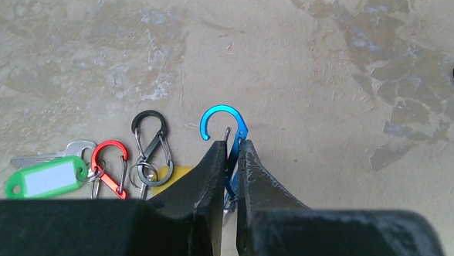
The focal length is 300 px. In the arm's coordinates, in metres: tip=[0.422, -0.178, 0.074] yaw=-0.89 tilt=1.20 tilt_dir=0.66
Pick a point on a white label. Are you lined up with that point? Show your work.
White label: at (42, 181)
Going straight down, the gripper lands at: (231, 164)
Error right in the picture ≈ -0.118 m
Error up in the picture ≈ -0.012 m
Picture right, in the arm's axes = (cos(yaw), sin(yaw)) = (cos(-0.89), sin(-0.89)) = (0.629, -0.777)
Picture up, in the arm's axes = (-sin(yaw), cos(yaw)) = (0.777, 0.629)
Move = error right × picture right + error up × picture up = -0.118 × (0.629, -0.777) + (-0.012) × (0.777, 0.629) = (-0.084, 0.084) m
Target = tip + move = (0.422, -0.178) + (-0.084, 0.084) = (0.338, -0.094) m
Distance to move = √((-0.084)² + 0.084²) = 0.119 m
Lined up (within 0.02 m)? 0.119 ≥ 0.02, so no
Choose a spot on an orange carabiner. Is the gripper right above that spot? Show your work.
Orange carabiner: at (106, 179)
Going straight down, the gripper lands at: (231, 164)
Error right in the picture ≈ -0.079 m
Error up in the picture ≈ -0.010 m
Picture right, in the arm's axes = (cos(yaw), sin(yaw)) = (cos(-0.89), sin(-0.89)) = (0.629, -0.777)
Picture up, in the arm's axes = (-sin(yaw), cos(yaw)) = (0.777, 0.629)
Move = error right × picture right + error up × picture up = -0.079 × (0.629, -0.777) + (-0.010) × (0.777, 0.629) = (-0.057, 0.055) m
Target = tip + move = (0.422, -0.178) + (-0.057, 0.055) = (0.365, -0.123) m
Distance to move = √((-0.057)² + 0.055²) = 0.079 m
Lined up (within 0.02 m)? 0.079 ≥ 0.02, so no
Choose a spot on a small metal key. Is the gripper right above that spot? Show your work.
Small metal key: at (75, 148)
Going straight down, the gripper lands at: (231, 164)
Error right in the picture ≈ -0.103 m
Error up in the picture ≈ 0.009 m
Picture right, in the arm's axes = (cos(yaw), sin(yaw)) = (cos(-0.89), sin(-0.89)) = (0.629, -0.777)
Picture up, in the arm's axes = (-sin(yaw), cos(yaw)) = (0.777, 0.629)
Move = error right × picture right + error up × picture up = -0.103 × (0.629, -0.777) + 0.009 × (0.777, 0.629) = (-0.058, 0.086) m
Target = tip + move = (0.422, -0.178) + (-0.058, 0.086) = (0.364, -0.092) m
Distance to move = √((-0.058)² + 0.086²) = 0.104 m
Lined up (within 0.02 m)? 0.104 ≥ 0.02, so no
